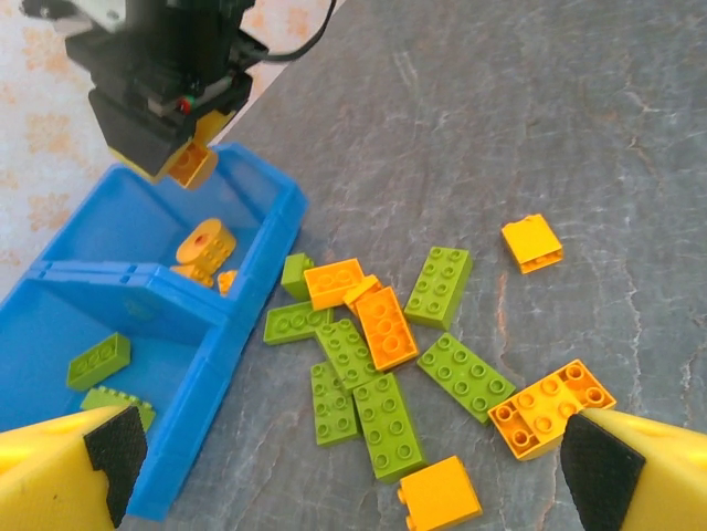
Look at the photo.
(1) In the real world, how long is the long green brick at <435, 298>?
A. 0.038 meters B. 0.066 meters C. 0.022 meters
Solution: B
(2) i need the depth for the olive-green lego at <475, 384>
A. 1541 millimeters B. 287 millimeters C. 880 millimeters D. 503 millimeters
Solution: B
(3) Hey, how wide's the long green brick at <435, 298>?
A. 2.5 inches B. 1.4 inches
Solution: B
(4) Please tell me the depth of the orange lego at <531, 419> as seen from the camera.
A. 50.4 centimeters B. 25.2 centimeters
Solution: B
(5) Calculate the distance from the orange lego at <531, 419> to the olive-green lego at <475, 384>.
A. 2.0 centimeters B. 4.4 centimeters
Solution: B
